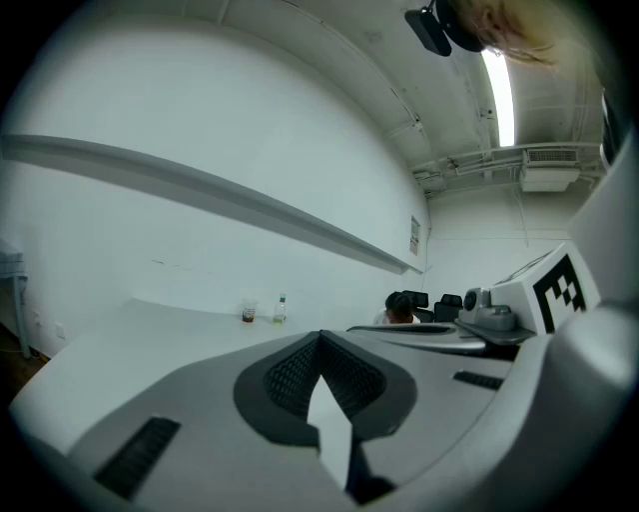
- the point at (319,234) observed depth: 119.4cm
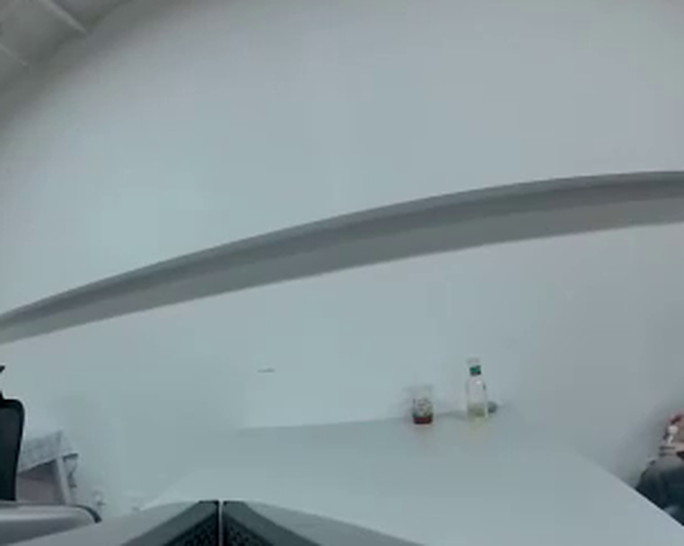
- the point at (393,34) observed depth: 128.7cm
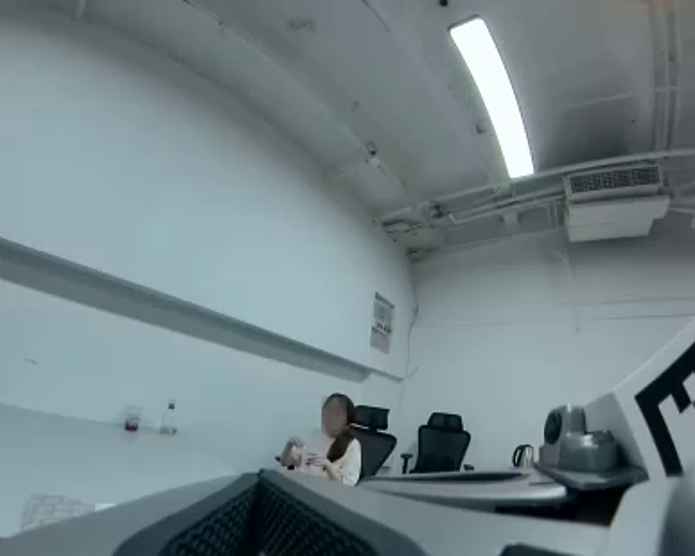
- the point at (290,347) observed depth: 195.5cm
